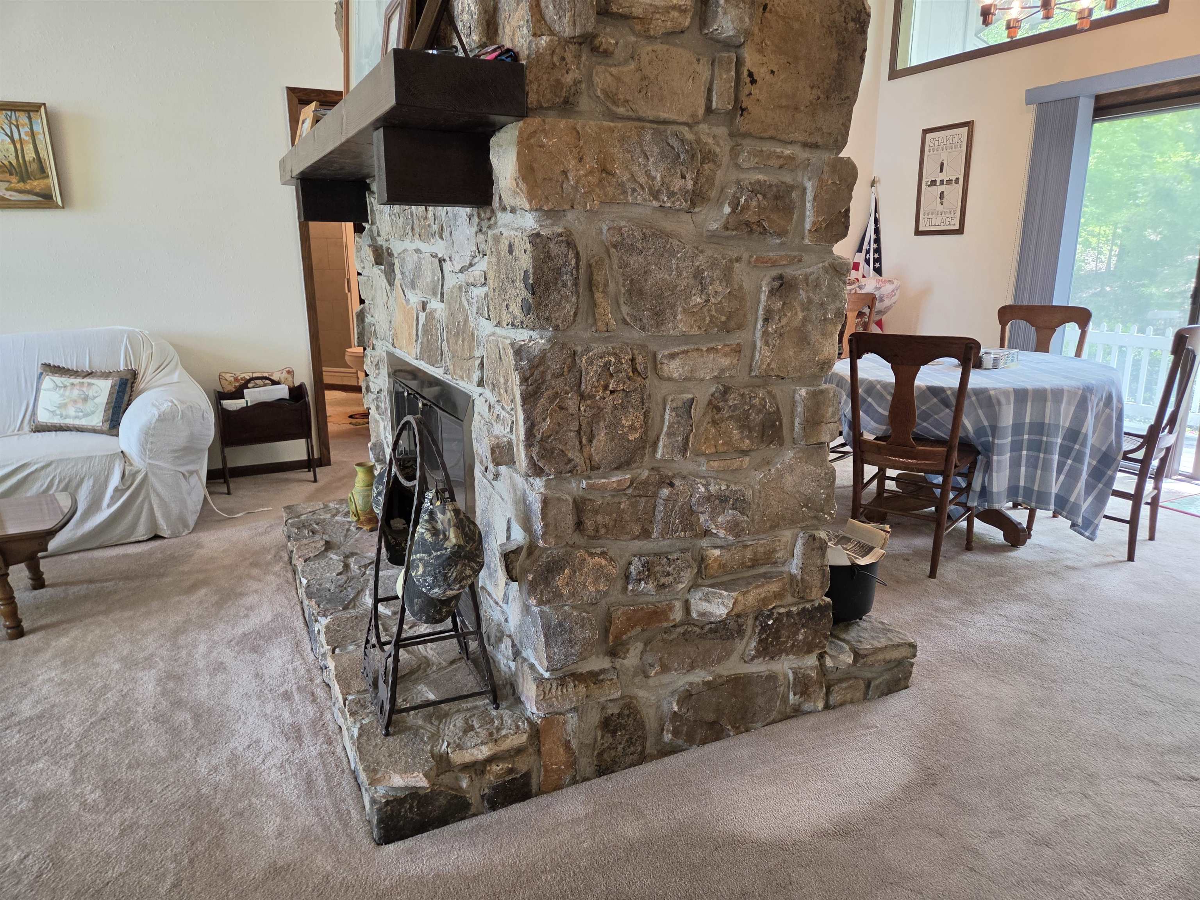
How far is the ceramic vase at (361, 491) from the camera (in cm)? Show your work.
Opposite edges: (361, 461), (365, 529)
Real size: about 28.6 cm
Size in pixels = sqrt((365 - 361)^2 + (529 - 461)^2) = 68 px
Focal length: about 800 px
Distance = focal length * real size / size in pixels = 800 * 28.6 / 68 = 336.5 cm
